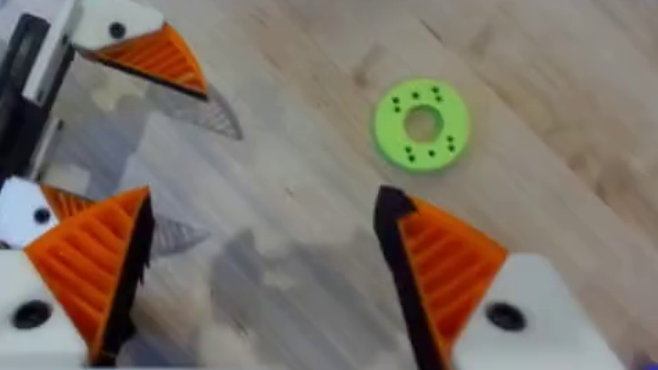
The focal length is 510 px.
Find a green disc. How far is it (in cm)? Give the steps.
Pixel: (419, 97)
Edge pixels: (373, 125), (468, 125)
Size in pixels = 468 − 373 = 95 px
Real size ≈ 8.8 cm
Depth = focal length × real size ÷ size in pixels = 510 × 8.8 ÷ 95 = 47.2 cm
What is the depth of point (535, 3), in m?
0.493
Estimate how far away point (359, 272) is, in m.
0.485
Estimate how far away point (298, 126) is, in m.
0.496
